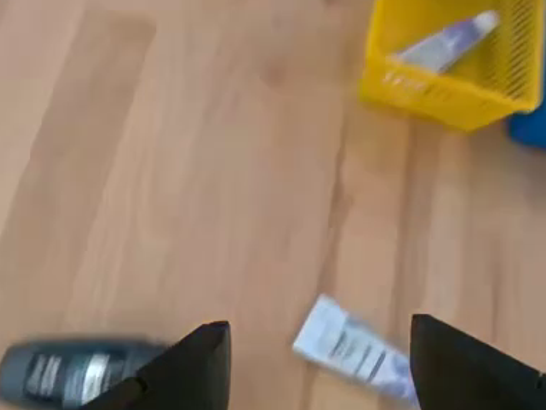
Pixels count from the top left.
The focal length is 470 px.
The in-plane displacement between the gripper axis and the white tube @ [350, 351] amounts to 3 centimetres to the right and 9 centimetres down.
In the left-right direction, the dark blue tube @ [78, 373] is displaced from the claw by 10 centimetres to the left.
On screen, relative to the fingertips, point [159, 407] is lower.
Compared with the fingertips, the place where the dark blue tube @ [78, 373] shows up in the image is lower.
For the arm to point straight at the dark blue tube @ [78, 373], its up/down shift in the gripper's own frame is 7 centimetres down.
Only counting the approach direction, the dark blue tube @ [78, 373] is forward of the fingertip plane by 9 centimetres.
